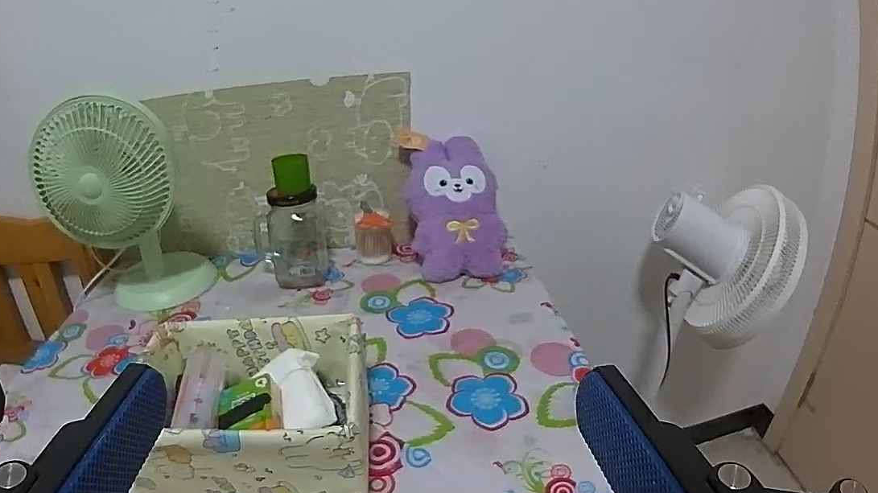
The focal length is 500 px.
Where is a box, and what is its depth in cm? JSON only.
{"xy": [314, 470], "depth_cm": 33.1}
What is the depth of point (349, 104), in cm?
77.0
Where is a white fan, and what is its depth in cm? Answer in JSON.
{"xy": [743, 252], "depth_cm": 64.0}
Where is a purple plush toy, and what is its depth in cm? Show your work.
Position in the image: (461, 233)
Opposite edges: (411, 215), (495, 203)
Apparent size = √((495 − 411)² + (215 − 203)²) = 85 px
Real size ≈ 12.7 cm
Distance from the camera = focal length × real size ÷ apparent size = 500 × 12.7 ÷ 85 = 74.7 cm
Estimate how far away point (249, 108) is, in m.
0.768
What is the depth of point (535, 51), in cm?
73.7
